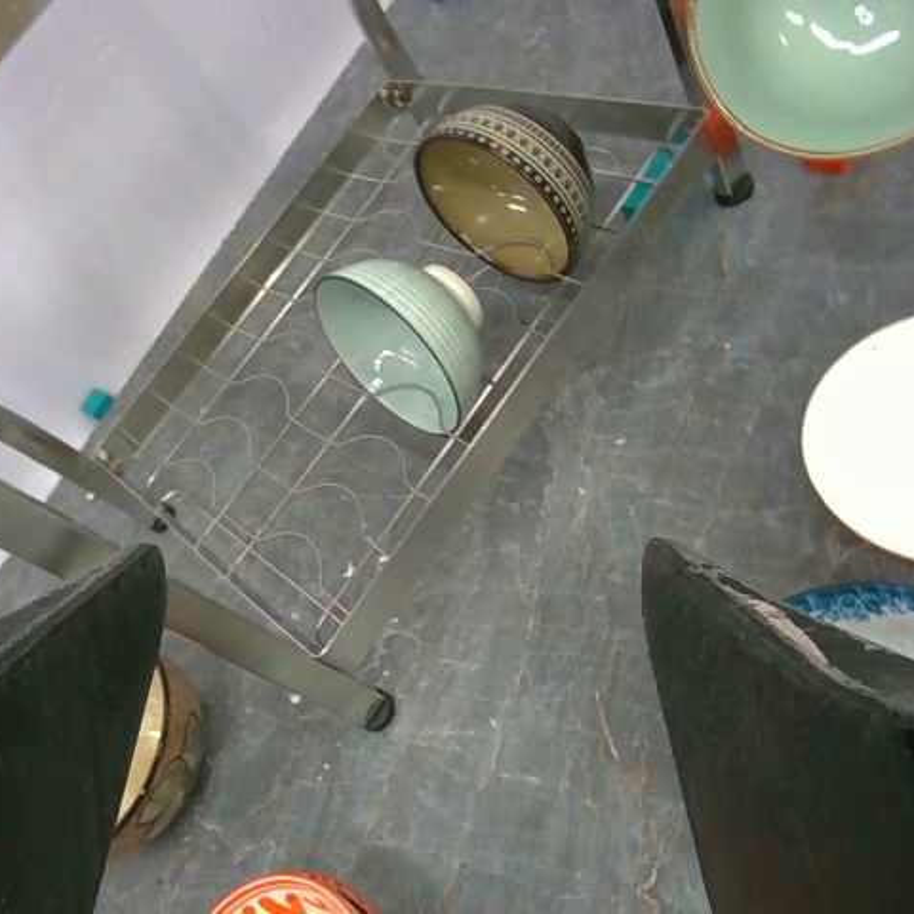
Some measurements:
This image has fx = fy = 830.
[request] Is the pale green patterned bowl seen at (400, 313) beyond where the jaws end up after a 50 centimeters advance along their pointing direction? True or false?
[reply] false
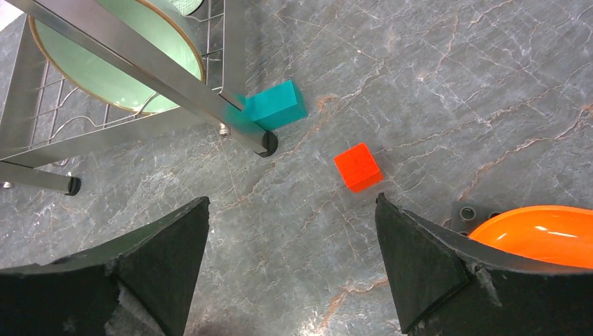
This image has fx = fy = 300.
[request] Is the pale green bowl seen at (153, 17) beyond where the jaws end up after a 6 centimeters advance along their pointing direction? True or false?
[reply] true
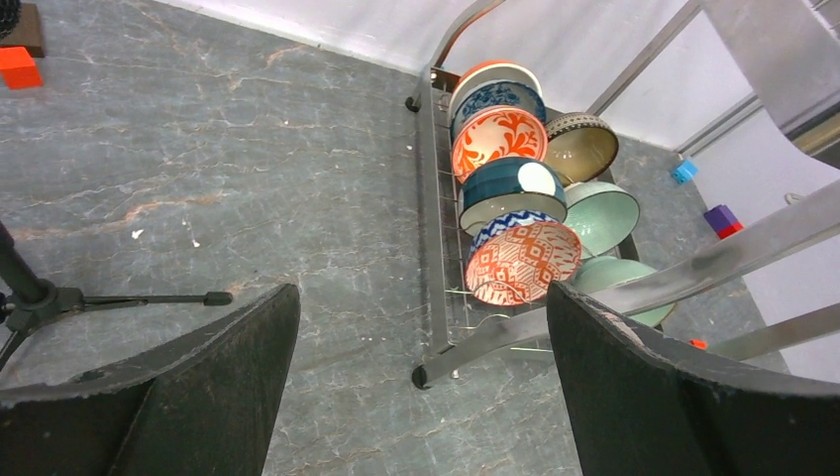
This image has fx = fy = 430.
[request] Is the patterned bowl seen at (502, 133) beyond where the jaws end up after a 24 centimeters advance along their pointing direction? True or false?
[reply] true
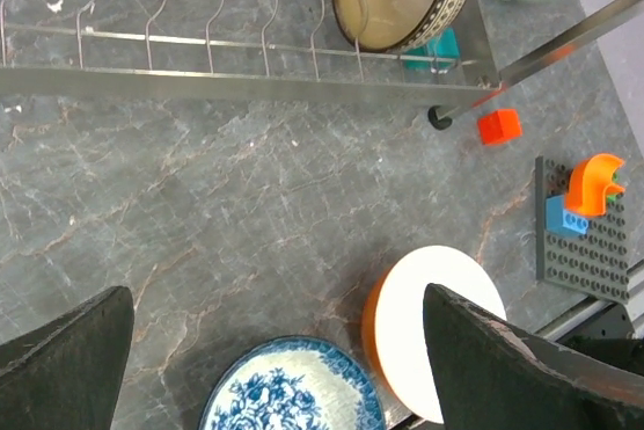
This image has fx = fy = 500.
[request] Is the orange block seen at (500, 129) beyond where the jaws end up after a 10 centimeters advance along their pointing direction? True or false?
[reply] true
